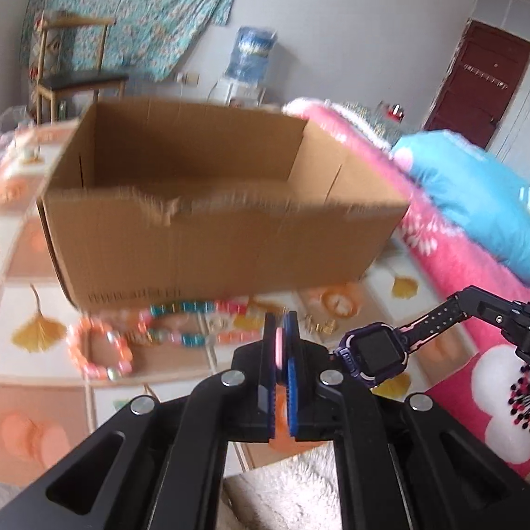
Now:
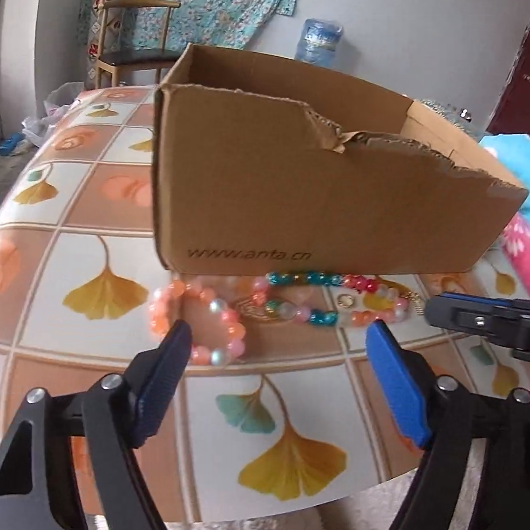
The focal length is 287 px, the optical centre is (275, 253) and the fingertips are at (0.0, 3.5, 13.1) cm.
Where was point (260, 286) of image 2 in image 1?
[144, 317]
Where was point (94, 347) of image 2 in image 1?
[34, 372]
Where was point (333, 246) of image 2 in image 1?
[196, 282]
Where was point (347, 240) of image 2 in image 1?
[207, 276]
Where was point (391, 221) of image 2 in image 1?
[243, 257]
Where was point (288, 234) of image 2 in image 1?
[156, 278]
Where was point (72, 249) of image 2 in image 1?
[13, 298]
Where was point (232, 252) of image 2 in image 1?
[119, 295]
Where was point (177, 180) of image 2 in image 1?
[65, 256]
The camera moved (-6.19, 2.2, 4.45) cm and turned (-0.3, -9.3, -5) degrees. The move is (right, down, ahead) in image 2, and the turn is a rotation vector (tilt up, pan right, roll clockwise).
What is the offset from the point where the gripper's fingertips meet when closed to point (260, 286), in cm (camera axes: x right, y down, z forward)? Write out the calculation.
Match in image 1: (144, 317)
Lens distortion: too large to triangulate
Estimated depth ≈ 17.0 cm
Right of the camera = (x - centre x) · depth / focal length = (260 - 275) · 17.0 / 287 = -0.9 cm
Down from the camera = (y - centre y) · depth / focal length = (286 - 253) · 17.0 / 287 = 2.0 cm
Offset = (right, down, depth) - fingertips = (-0.9, 2.0, 17.0) - (0.0, 3.5, 13.1) = (-0.9, -1.5, 3.9) cm
Would closing now pinch that exact spot? no
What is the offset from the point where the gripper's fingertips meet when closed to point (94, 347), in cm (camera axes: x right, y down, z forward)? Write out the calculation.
Match in image 1: (34, 372)
Lens distortion: too large to triangulate
Estimated depth ≈ 11.9 cm
Right of the camera ≈ -9.2 cm
Down from the camera ≈ 4.8 cm
Offset = (right, down, depth) - fingertips = (-9.2, 4.8, 11.9) - (0.0, 3.5, 13.1) = (-9.2, 1.3, -1.2) cm
Would closing now pinch that exact spot? no
